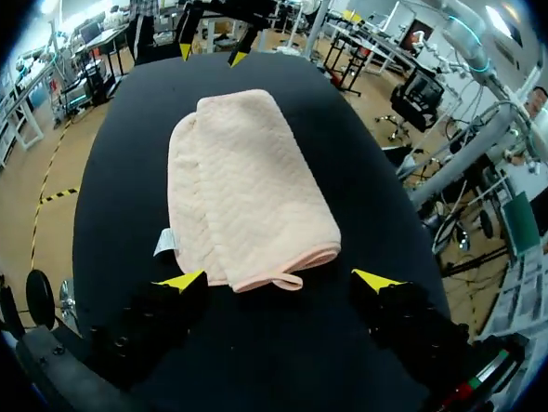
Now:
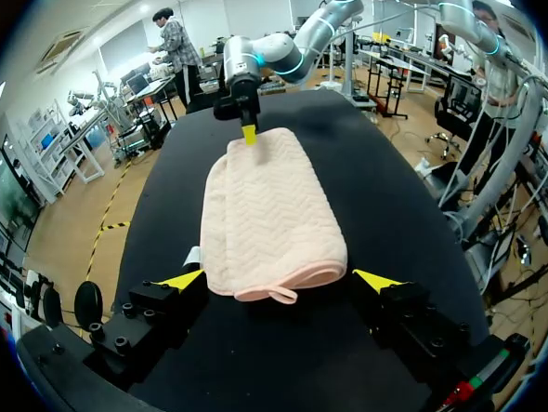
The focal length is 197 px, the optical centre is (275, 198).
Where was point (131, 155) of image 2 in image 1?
[71, 113]
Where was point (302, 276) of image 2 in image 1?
[304, 261]
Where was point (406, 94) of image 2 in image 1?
[362, 73]
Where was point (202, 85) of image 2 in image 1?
[155, 36]
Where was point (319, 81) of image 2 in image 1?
[275, 45]
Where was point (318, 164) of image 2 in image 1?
[295, 134]
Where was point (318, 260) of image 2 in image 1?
[319, 243]
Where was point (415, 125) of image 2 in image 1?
[367, 103]
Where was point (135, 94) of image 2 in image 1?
[85, 44]
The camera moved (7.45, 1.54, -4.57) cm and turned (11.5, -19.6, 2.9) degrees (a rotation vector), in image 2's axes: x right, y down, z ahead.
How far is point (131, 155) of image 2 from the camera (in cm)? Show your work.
Match in image 1: (71, 113)
Lens distortion: too large to triangulate
Depth ~ 192.1 cm
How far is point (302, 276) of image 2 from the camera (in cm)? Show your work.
Match in image 1: (304, 261)
Lens distortion: small
Without the rotation = (304, 261) rotated by (-11.5, 19.6, -2.9) degrees = (392, 317)
Parallax in x = 392 - 302 = 90 px
Pixels from centre = 392 - 275 = 117 px
Depth = (focal length * move right - pixels from centre * move ahead) / parallax = (197 * 7.45 - 117 * (-4.57)) / 90 = (1467.65 - (-534.69)) / 90 = 2002.34 / 90 = 22.2 cm
